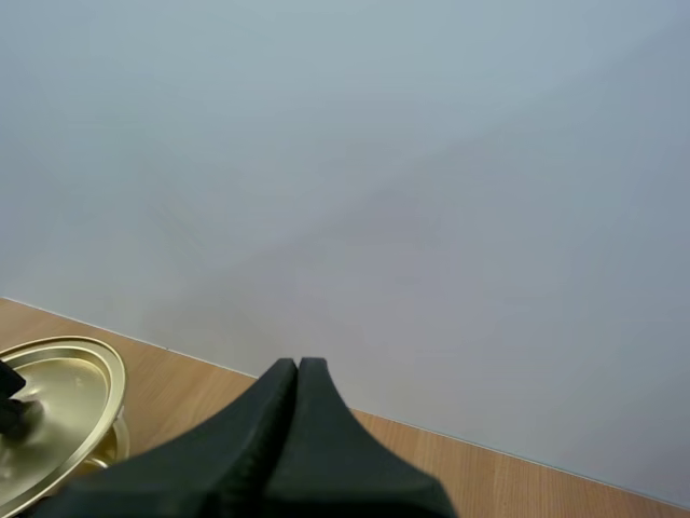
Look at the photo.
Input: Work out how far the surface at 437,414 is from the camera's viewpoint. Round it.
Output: Approximately 18 inches
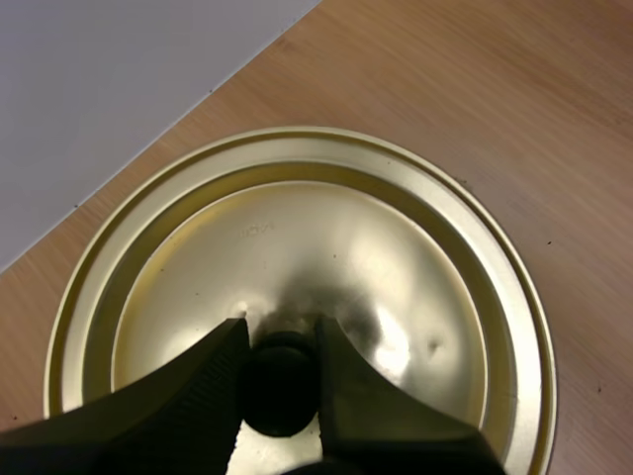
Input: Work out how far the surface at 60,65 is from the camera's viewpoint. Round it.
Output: Approximately 8 inches
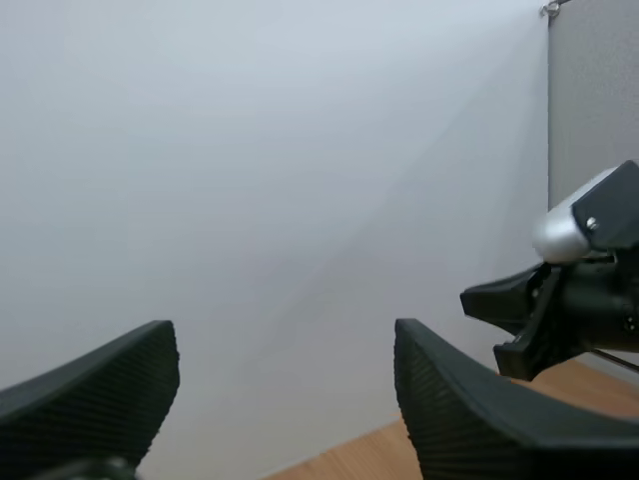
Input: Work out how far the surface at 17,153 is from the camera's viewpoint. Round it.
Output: Approximately 15 inches
